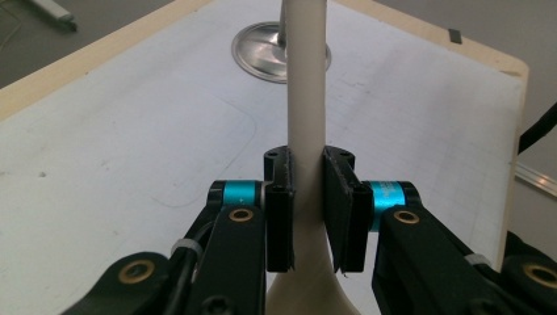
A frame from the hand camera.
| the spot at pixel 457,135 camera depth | 36.6 centimeters |
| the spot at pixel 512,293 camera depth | 5.5 centimeters |
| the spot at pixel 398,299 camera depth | 6.7 centimeters |
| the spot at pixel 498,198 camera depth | 31.7 centimeters |
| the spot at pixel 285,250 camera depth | 7.9 centimeters |
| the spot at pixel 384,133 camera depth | 35.4 centimeters |
